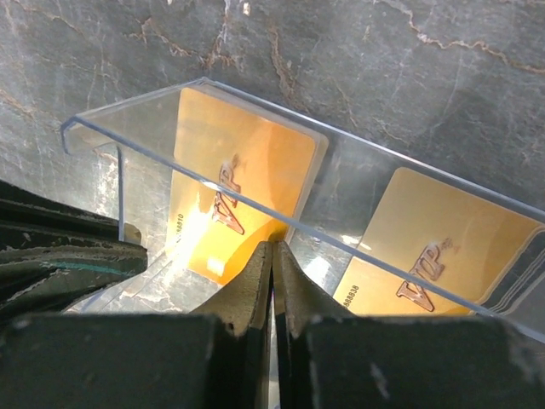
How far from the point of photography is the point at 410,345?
32mm

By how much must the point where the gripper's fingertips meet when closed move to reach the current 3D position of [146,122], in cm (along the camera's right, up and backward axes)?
(-5.7, 5.5, -1.6)

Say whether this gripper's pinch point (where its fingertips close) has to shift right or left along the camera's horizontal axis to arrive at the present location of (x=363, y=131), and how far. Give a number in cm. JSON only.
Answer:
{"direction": "right", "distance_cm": 3.2}

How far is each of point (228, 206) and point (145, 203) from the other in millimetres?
58

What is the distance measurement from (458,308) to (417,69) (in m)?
0.092

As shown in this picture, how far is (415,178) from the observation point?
12.9 cm

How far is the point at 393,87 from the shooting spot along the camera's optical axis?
119 millimetres

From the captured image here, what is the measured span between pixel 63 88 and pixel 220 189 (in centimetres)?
9.7

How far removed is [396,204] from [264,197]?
5.1 cm

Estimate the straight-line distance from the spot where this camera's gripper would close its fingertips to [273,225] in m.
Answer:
0.010

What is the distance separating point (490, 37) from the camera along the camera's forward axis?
10.3cm

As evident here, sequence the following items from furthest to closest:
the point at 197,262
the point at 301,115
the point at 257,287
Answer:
1. the point at 197,262
2. the point at 301,115
3. the point at 257,287

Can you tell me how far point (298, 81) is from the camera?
13.0 centimetres

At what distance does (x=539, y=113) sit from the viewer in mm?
106

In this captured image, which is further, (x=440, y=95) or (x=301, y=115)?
(x=301, y=115)

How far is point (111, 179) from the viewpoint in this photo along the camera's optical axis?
193 millimetres

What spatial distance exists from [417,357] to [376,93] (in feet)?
0.348

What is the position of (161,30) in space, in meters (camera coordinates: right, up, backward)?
(-0.043, 0.067, -0.142)

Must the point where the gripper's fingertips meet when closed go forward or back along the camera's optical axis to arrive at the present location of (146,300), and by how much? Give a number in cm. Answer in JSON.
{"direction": "forward", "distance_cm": 8.4}

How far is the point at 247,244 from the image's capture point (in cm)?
16.3

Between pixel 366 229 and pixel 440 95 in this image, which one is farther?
pixel 366 229

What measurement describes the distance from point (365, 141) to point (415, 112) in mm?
19

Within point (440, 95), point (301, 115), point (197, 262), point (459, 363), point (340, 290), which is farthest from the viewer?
point (197, 262)

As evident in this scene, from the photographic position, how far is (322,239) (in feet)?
0.499

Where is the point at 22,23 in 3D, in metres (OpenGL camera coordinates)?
(-0.114, 0.083, -0.168)

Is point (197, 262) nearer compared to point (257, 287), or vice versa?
point (257, 287)

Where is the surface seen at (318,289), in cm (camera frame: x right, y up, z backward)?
(1.2, -2.2, -9.4)
